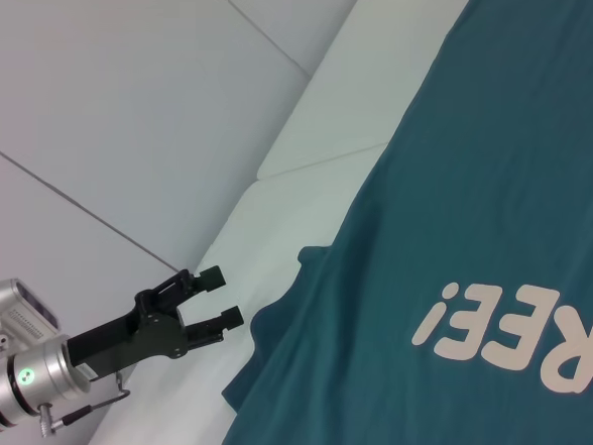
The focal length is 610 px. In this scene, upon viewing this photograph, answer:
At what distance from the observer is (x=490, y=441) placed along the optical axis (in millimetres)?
328

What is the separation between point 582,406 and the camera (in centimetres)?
29.9

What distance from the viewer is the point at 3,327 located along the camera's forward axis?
55.9 cm

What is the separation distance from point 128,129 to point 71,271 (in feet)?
0.704

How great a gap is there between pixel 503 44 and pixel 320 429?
0.380 meters

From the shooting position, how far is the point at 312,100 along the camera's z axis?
92.3cm

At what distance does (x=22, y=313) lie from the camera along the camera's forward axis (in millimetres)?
568

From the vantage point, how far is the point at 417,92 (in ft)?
2.152

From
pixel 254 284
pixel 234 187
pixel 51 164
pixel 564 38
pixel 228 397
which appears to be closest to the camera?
pixel 564 38

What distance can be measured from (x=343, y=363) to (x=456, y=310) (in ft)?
0.333

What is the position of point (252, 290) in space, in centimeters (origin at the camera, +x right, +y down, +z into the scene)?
(-5.0, 7.7, 69.0)

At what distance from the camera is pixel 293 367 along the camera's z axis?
0.503 meters

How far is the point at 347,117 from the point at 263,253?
20.4 cm

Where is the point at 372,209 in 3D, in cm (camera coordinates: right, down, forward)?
(7.0, -1.2, 55.8)

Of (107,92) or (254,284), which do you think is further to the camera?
(107,92)

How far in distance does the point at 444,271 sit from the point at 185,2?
664 millimetres

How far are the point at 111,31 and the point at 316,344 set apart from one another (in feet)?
1.917

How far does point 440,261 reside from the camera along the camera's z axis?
45.1 centimetres

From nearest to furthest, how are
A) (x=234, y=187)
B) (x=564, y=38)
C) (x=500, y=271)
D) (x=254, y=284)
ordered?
1. (x=500, y=271)
2. (x=564, y=38)
3. (x=254, y=284)
4. (x=234, y=187)

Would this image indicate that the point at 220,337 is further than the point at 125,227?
No

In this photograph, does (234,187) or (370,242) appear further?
(234,187)

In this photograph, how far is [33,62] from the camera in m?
0.807

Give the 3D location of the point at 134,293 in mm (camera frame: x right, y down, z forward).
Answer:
(-234, 102, 885)
